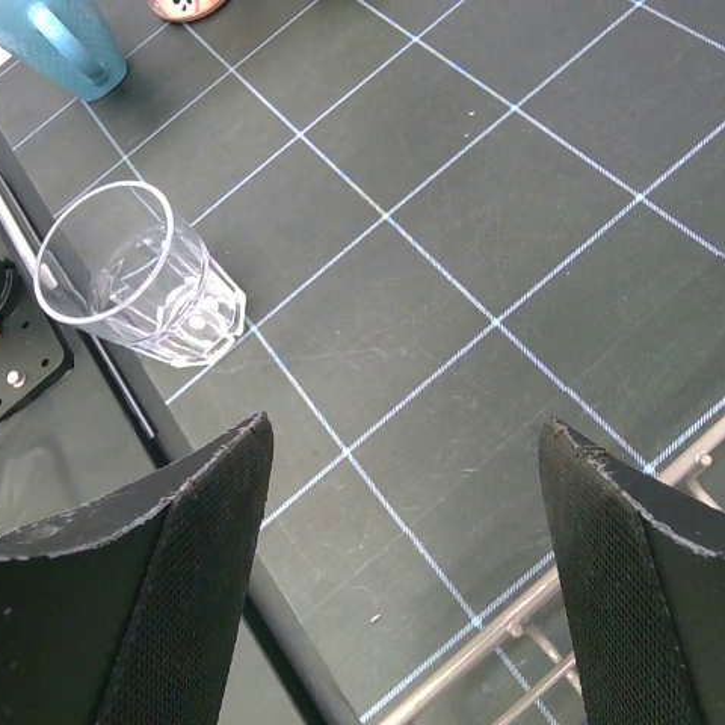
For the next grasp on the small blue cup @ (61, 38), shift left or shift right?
left
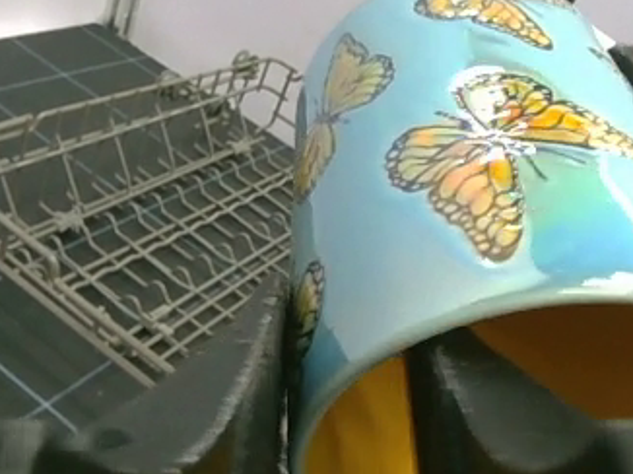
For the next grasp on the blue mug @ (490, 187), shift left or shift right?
right
